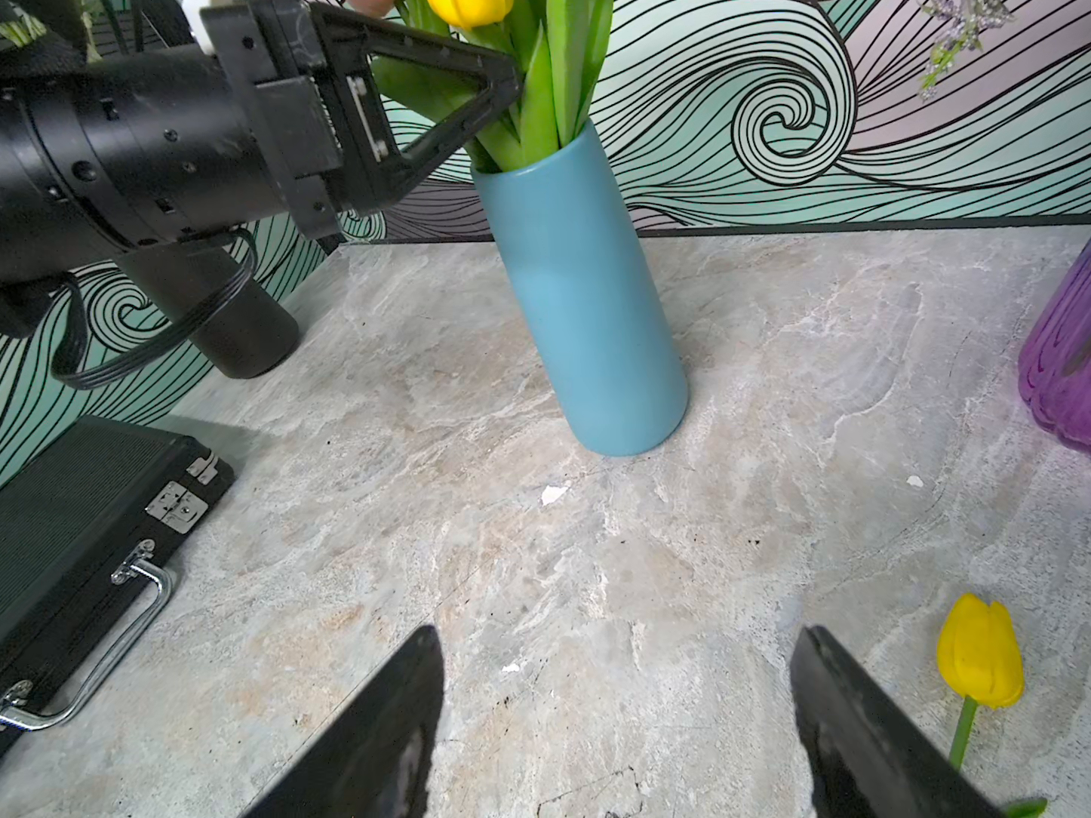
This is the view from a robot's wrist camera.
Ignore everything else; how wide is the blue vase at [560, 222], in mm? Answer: 82mm
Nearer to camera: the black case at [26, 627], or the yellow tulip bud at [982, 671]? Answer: the yellow tulip bud
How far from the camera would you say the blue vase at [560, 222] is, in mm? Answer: 268mm
